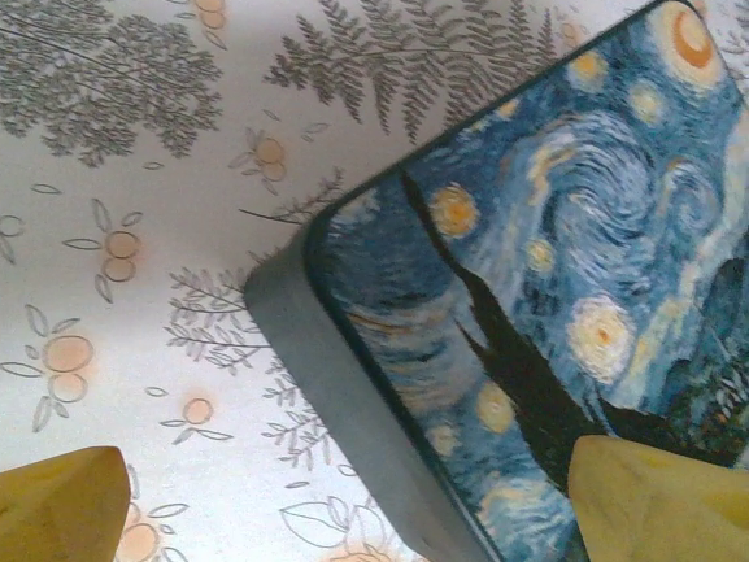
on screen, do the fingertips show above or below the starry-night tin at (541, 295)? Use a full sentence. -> The fingertips appear below the starry-night tin at (541, 295) in the 2D image.
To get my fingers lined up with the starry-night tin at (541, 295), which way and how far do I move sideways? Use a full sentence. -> The left/right displacement of the starry-night tin at (541, 295) relative to the tool tip is 5.0 centimetres right.
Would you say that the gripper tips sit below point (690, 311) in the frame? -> Yes.
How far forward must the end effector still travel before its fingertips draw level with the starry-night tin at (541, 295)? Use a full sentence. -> Projected onto the approach axis, the distance from the fingertips to the starry-night tin at (541, 295) comes to 4.4 centimetres.
